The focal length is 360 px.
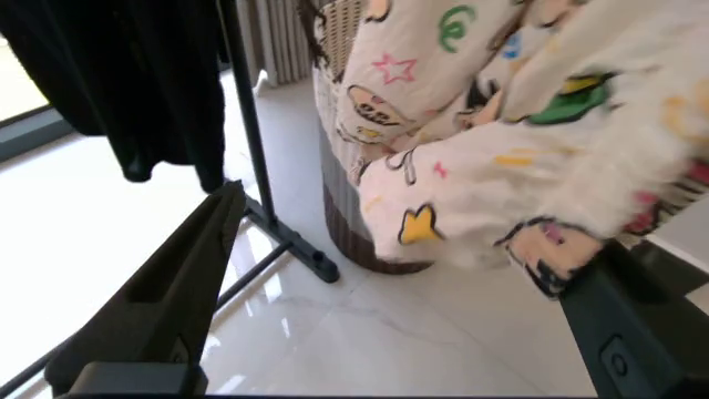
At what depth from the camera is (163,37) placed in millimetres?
360

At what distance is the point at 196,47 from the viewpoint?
0.383 meters

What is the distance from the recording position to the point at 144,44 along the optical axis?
368 millimetres

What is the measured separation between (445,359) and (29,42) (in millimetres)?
791

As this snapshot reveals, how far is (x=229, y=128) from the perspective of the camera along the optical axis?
3.465 ft

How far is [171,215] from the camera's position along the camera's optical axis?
2.835 feet

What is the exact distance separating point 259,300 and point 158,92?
1.589 ft

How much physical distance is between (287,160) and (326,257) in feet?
1.102

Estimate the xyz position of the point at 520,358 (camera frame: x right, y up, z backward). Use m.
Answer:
(0.325, -0.307, -0.705)

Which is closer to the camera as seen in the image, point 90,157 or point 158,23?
point 158,23

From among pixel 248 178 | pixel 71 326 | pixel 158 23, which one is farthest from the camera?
pixel 248 178

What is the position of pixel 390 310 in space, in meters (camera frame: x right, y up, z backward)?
(0.080, -0.233, -0.771)

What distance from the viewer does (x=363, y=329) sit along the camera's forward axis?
2.453 feet

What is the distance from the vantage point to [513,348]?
71.7 cm

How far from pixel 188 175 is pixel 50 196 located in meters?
0.310

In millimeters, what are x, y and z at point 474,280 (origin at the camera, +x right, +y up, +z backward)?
(273, -179, -814)

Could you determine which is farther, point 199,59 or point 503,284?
point 503,284

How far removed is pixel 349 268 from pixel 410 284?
14.0cm

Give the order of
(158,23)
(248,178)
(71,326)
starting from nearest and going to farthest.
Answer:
(158,23) → (71,326) → (248,178)

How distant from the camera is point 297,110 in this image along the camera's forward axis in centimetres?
113.1

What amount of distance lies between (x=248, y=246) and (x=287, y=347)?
24.6cm

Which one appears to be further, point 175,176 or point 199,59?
point 175,176

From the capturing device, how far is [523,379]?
68.3cm
